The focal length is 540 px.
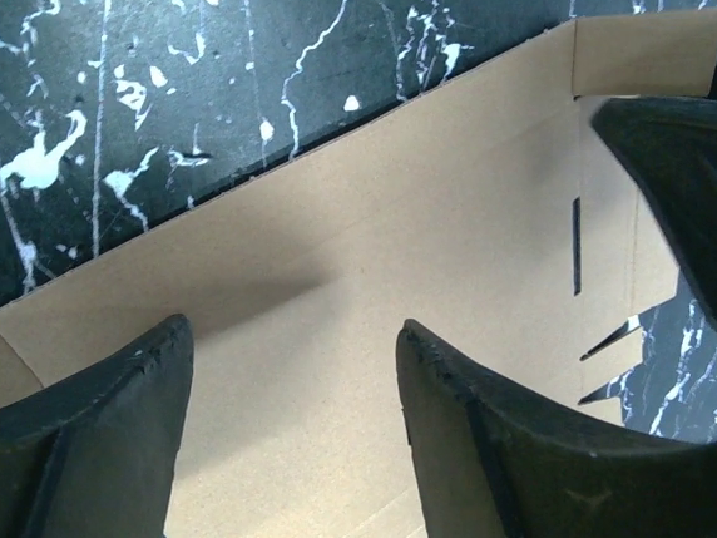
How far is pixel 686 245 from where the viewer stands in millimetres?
171

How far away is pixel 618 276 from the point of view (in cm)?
26.6

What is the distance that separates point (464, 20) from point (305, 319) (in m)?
0.101

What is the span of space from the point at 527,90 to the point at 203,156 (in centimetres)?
11.3

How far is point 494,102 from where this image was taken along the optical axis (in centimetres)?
18.0

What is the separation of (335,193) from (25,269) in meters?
0.084

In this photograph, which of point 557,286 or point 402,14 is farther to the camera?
point 557,286

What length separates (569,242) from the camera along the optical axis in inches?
9.18

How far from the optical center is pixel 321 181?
0.154 m

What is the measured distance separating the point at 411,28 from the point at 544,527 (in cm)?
13.1

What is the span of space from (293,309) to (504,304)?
0.098 m

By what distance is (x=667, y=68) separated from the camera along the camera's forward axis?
181mm

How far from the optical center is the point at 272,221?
15.0cm

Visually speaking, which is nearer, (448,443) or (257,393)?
(448,443)

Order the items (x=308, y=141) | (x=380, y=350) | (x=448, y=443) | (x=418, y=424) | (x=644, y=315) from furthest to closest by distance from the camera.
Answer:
(x=644, y=315)
(x=380, y=350)
(x=308, y=141)
(x=418, y=424)
(x=448, y=443)

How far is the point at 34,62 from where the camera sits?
0.343 ft

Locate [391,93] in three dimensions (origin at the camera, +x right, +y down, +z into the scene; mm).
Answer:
(9, -51, 157)

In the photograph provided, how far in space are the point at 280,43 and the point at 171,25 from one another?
2.8cm

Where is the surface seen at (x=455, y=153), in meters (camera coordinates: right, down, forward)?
(0.031, -0.037, 0.179)

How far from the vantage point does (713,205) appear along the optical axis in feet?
0.525

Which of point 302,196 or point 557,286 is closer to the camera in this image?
point 302,196

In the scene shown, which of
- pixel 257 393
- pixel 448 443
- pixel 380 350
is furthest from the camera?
pixel 380 350

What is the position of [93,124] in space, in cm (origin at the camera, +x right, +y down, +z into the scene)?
(-6.0, -3.2, 11.5)
